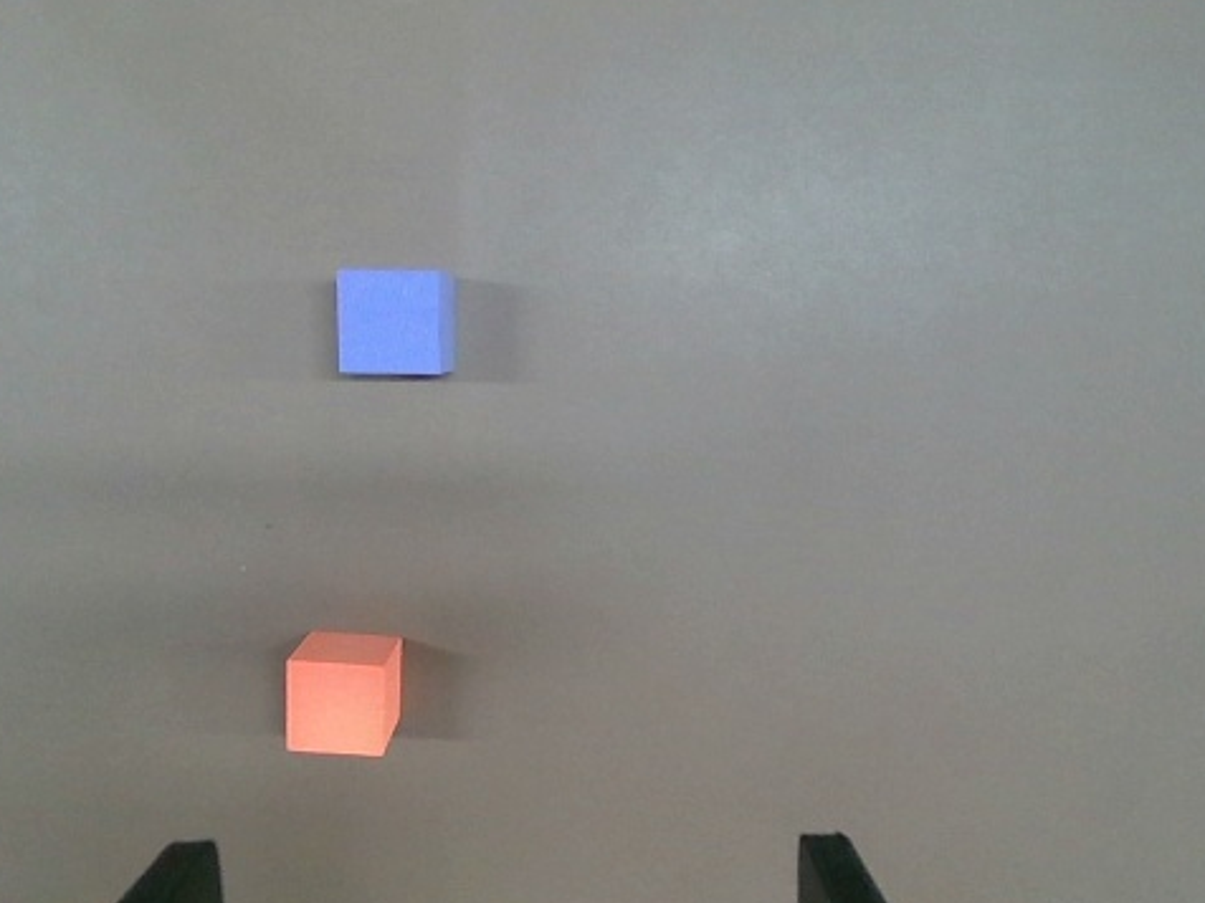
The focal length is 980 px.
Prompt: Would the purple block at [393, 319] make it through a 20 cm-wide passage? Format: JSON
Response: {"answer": true}

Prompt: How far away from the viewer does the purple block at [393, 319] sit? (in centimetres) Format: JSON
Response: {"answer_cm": 57.0}

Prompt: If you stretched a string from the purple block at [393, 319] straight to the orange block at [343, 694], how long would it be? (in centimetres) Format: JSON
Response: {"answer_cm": 23.4}

